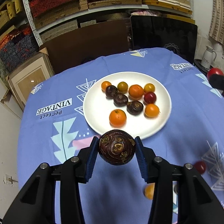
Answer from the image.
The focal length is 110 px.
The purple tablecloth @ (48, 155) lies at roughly 25.7 centimeters from the camera.
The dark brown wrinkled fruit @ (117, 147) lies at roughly 9.9 centimeters from the camera.
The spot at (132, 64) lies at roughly 44.1 centimeters from the camera.
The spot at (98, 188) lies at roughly 19.8 centimeters from the camera.
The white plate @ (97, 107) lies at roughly 32.1 centimeters from the camera.
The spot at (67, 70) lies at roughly 50.2 centimeters from the camera.
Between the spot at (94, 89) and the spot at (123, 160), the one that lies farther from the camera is the spot at (94, 89).
